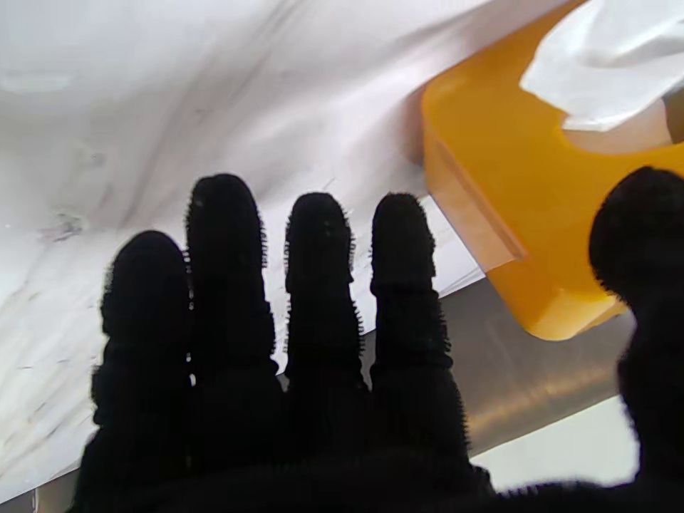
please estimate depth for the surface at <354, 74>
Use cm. That's 14.8 cm.
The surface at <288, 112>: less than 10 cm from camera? no
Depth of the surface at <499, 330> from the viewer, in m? It's roughly 0.501 m from the lens.
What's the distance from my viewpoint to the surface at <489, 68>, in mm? Approximately 161 mm.
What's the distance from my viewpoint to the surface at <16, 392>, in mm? 246 mm from the camera.
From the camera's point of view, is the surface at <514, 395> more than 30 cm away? yes
